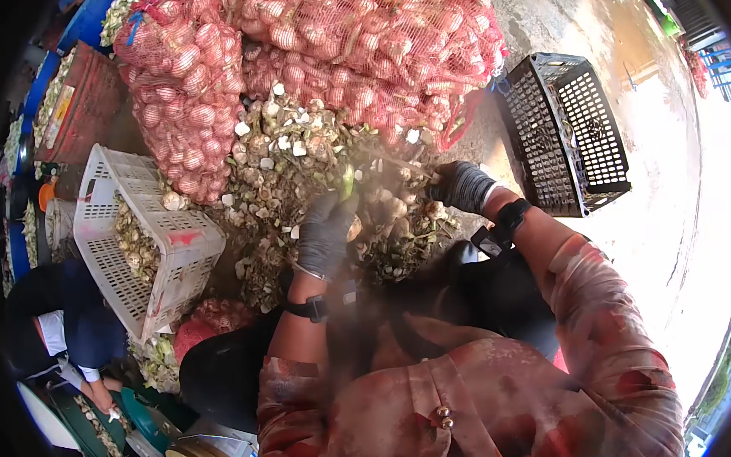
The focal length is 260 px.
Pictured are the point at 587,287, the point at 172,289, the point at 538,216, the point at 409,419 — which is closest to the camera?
the point at 409,419

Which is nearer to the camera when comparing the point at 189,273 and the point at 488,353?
the point at 488,353

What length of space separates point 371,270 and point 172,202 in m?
0.564

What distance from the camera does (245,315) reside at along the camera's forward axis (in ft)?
2.219

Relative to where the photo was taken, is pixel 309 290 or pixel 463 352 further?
pixel 309 290

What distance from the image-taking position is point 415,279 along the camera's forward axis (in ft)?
2.210

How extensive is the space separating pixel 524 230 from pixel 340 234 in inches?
9.91

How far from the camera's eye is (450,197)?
1.252 ft

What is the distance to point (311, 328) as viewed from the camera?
0.324 meters

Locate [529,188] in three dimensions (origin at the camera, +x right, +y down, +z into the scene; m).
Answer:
(0.489, -0.119, 0.657)

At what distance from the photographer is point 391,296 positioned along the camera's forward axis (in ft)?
2.126

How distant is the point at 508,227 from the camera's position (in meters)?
0.314

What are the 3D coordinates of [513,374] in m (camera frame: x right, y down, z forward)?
(0.137, 0.138, 0.184)

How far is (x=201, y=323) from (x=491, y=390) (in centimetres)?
74.1

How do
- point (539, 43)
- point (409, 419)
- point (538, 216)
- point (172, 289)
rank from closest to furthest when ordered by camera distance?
1. point (409, 419)
2. point (538, 216)
3. point (172, 289)
4. point (539, 43)

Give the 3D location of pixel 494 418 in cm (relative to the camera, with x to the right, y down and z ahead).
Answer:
(10.2, 15.5, 14.8)

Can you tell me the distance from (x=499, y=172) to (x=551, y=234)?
45.1 centimetres

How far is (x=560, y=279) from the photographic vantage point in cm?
25.2

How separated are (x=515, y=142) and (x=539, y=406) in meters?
0.721

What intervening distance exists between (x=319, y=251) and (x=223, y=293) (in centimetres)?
55.7

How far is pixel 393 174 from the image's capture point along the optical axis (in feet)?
2.143

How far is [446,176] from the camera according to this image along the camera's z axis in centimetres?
38.8

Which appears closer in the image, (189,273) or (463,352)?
(463,352)
